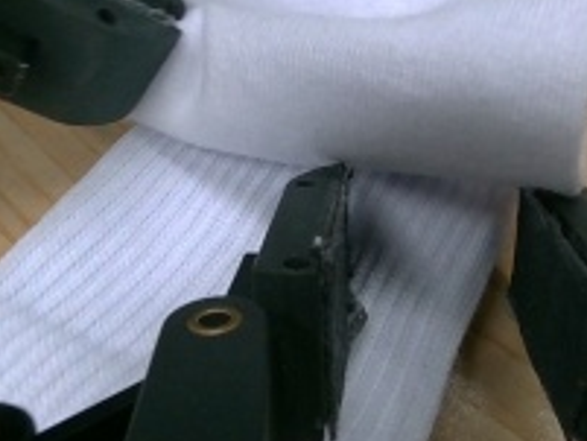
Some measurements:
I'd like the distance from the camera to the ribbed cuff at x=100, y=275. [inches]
About 4.2 inches.
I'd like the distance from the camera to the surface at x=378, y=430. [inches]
About 3.5 inches.
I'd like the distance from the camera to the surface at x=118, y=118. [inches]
About 4.1 inches.
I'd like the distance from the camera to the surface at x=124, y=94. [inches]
About 4.0 inches.
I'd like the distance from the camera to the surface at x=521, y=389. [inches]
About 3.9 inches.
